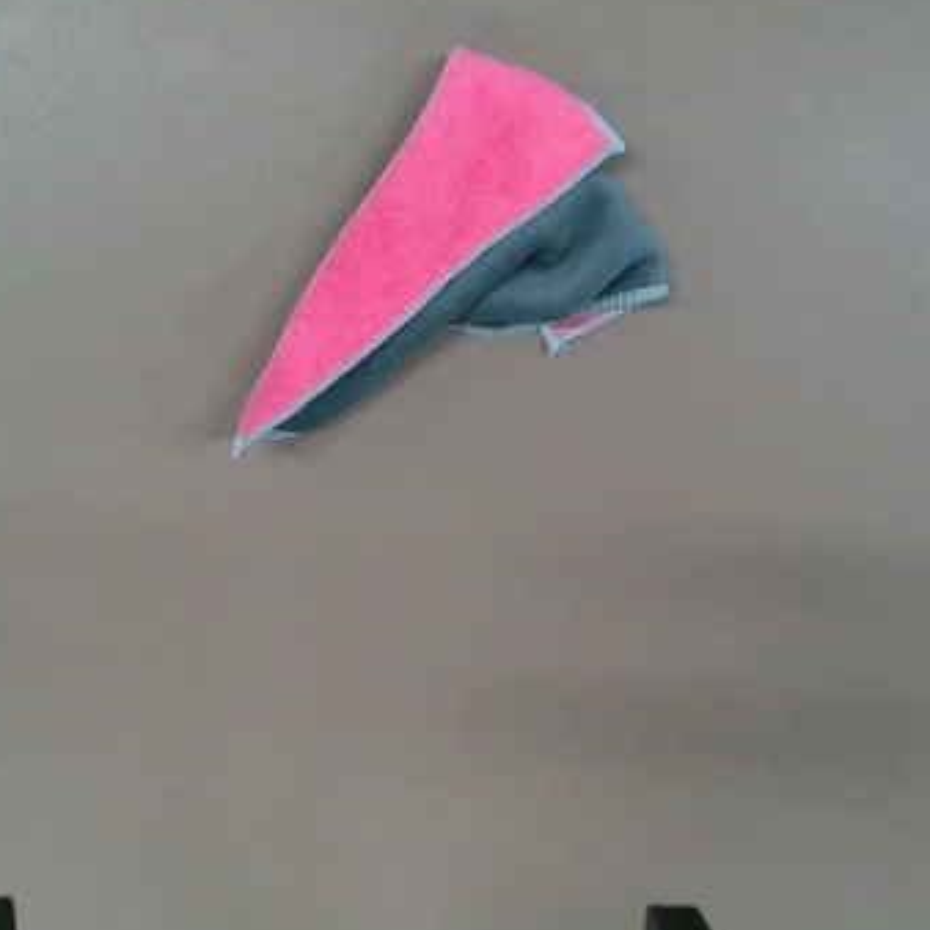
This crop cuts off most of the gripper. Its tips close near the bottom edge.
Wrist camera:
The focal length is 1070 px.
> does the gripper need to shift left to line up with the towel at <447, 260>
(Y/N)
N.
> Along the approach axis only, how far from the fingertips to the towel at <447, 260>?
375 millimetres.
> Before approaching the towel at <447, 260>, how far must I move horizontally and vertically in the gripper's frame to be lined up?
Right 32 millimetres, up 153 millimetres.
